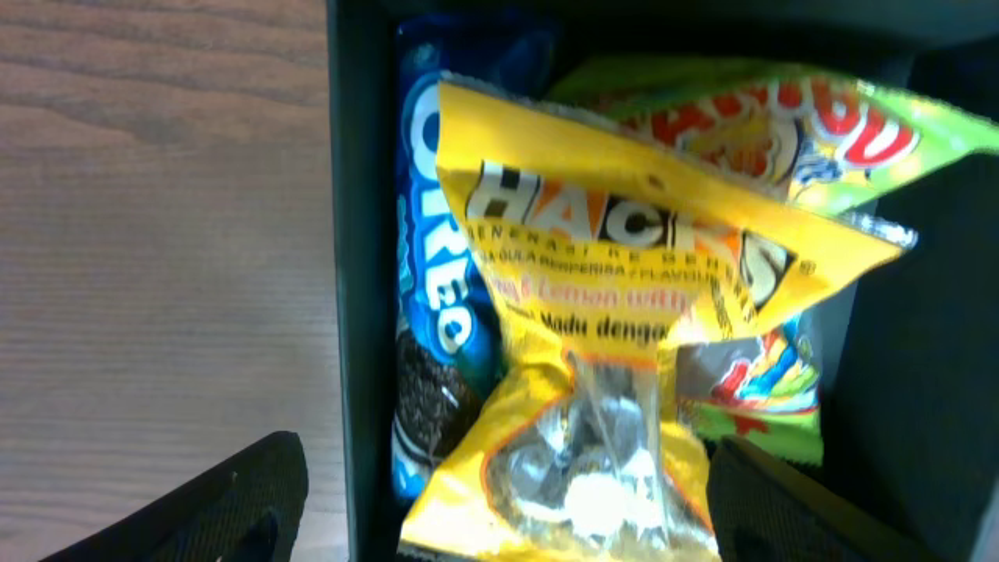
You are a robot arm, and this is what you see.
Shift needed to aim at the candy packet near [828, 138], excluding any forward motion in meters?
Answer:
0.092 m right and 0.046 m up.
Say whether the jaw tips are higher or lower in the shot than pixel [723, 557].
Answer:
Higher.
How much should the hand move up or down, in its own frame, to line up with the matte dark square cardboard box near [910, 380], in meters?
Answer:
0.038 m down.
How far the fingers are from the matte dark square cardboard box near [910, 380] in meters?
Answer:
Roughly 0.169 m.
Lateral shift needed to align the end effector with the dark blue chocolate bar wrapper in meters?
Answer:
0.003 m left.
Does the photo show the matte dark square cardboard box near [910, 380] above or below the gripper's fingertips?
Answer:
Above.
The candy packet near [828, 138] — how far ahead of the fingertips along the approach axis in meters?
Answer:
Roughly 0.075 m.
